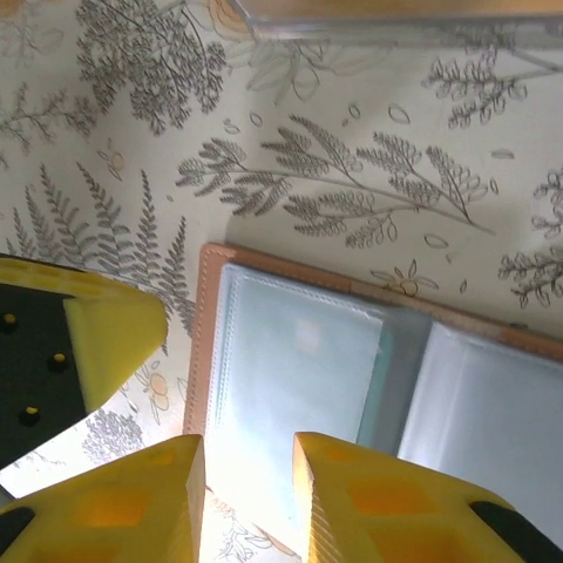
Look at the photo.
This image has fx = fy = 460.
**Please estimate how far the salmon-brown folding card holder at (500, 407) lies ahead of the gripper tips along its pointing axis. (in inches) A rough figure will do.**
1

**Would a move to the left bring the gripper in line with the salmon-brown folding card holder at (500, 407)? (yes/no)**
no

